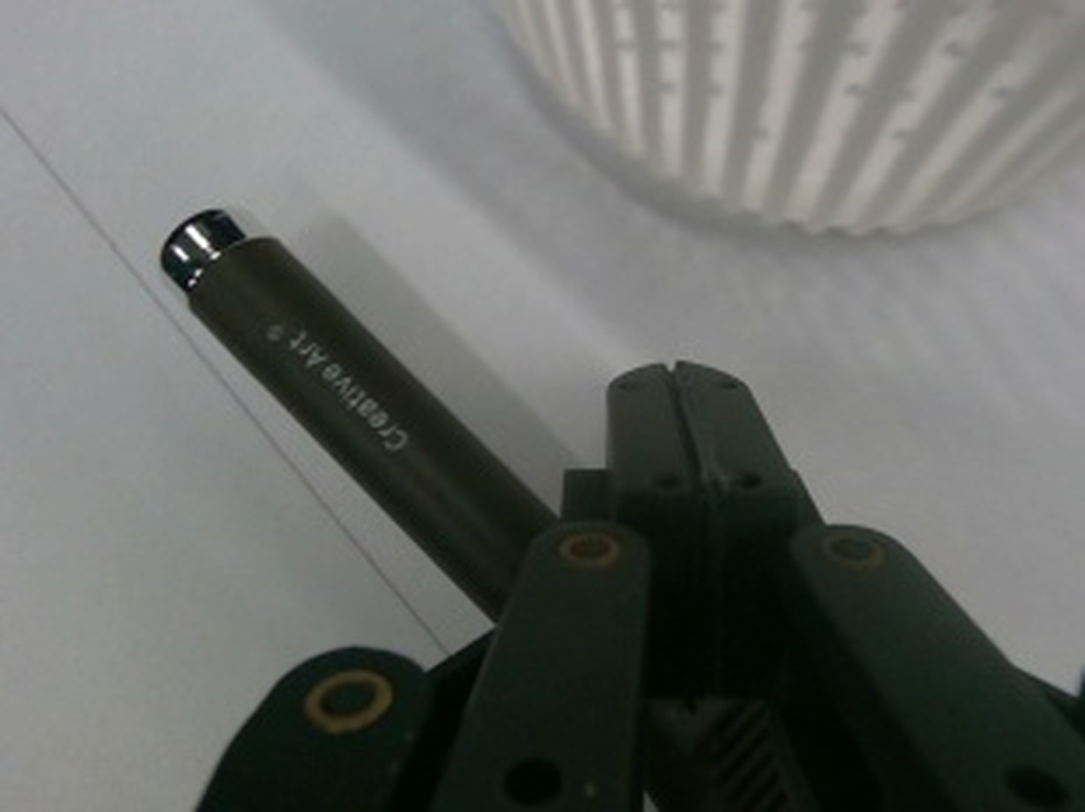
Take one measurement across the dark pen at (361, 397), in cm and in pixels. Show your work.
Physical size ≈ 1.7 cm
Edge pixels: (319, 440), (398, 361)
Size in pixels = √((398 − 319)² + (440 − 361)²) = 112 px
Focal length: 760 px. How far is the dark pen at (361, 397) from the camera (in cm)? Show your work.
Depth = focal length × physical size ÷ size in pixels = 760 × 1.7 ÷ 112 = 11.5 cm
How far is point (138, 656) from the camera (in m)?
0.14
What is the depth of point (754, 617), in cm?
7.8
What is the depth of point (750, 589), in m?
0.08
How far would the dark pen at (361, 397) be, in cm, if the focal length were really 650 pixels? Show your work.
Depth = focal length × physical size ÷ size in pixels = 650 × 1.7 ÷ 112 = 9.9 cm
